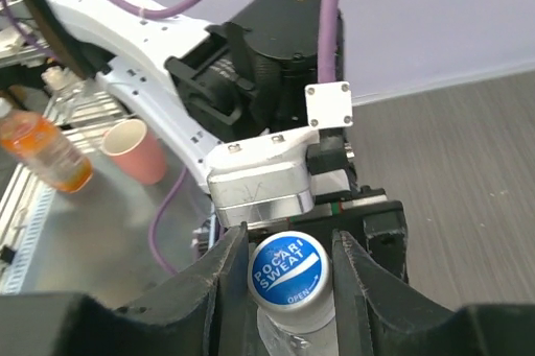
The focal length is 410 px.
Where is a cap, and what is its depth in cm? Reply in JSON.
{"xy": [291, 288], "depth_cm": 12.6}
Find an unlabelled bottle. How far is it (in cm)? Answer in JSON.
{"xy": [25, 135], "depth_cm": 68.3}
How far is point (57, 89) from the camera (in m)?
0.730
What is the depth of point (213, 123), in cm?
30.6
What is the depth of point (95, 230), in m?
0.731
